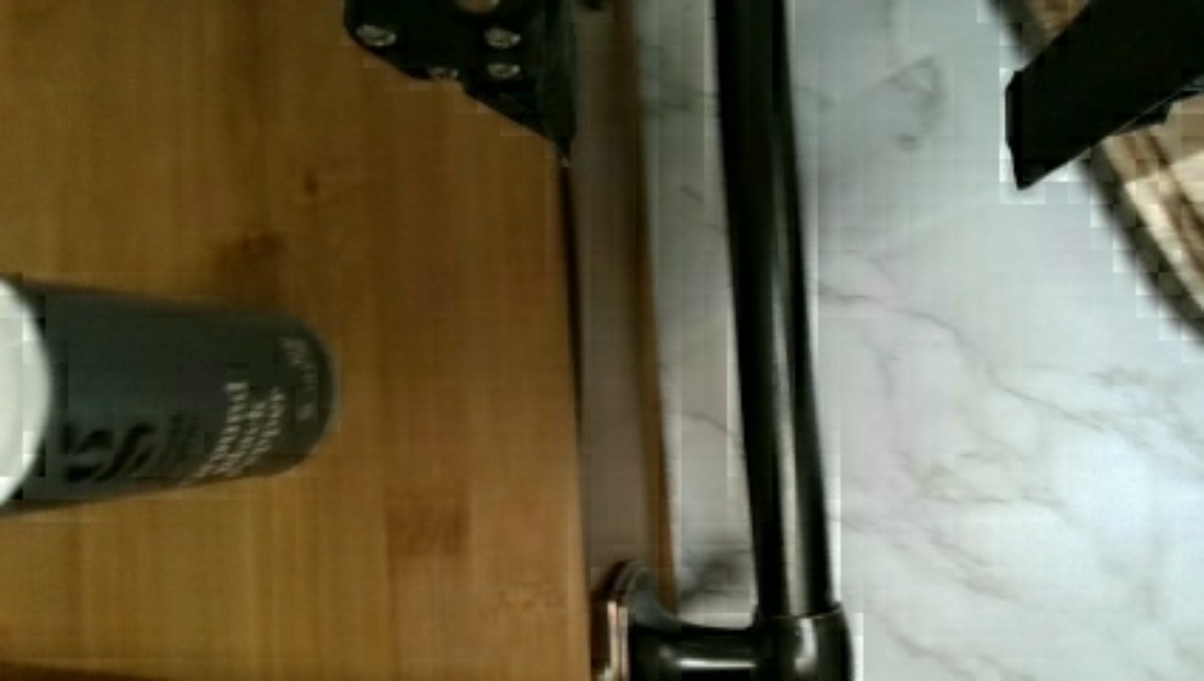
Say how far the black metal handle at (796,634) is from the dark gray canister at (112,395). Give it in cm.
17.2
